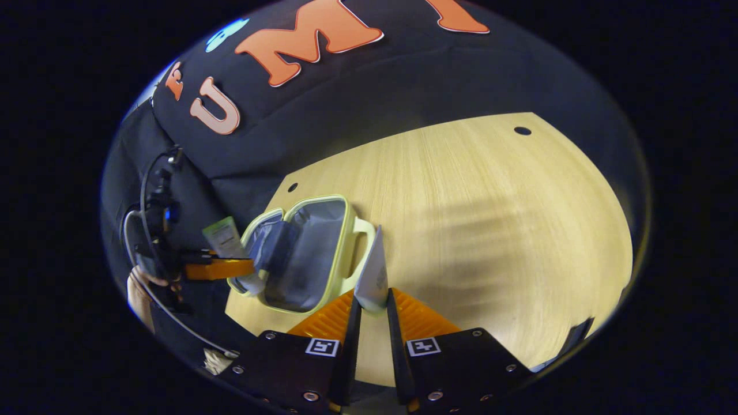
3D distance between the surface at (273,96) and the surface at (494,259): 0.74m
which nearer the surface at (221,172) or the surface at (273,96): the surface at (273,96)
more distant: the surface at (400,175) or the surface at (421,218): the surface at (400,175)
